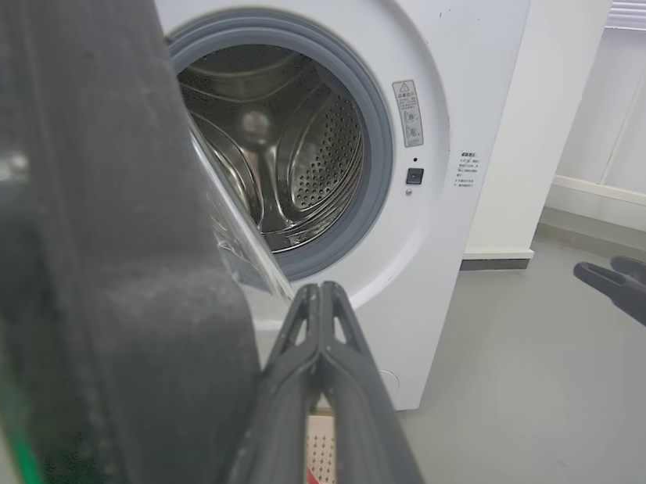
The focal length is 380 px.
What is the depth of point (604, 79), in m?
1.42
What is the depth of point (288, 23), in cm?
41.2
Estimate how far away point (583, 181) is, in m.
1.62
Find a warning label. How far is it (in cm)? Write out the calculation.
Position in the image: (406, 95)
Edge pixels: (403, 81), (416, 146)
Span in pixels = sqrt((416 - 403)**2 + (146 - 81)**2) = 66 px
True span ~ 8.0 cm
Distance = focal length * true span / span in pixels = 380 * 8.0 / 66 = 46.1 cm
